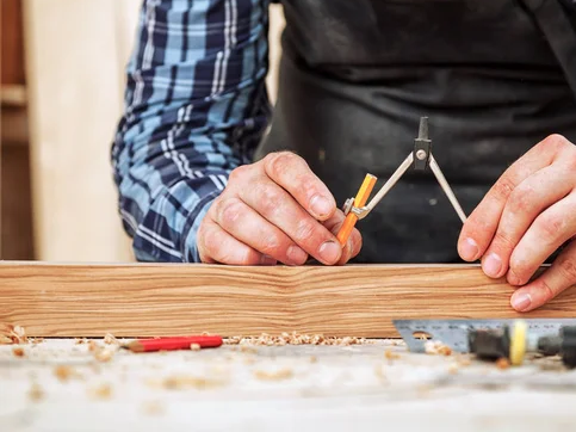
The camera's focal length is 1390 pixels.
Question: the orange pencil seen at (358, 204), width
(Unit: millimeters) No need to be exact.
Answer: 7mm

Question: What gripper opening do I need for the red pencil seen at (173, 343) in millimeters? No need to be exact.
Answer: 8mm

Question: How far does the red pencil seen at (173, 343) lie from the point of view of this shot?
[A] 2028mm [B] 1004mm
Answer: B

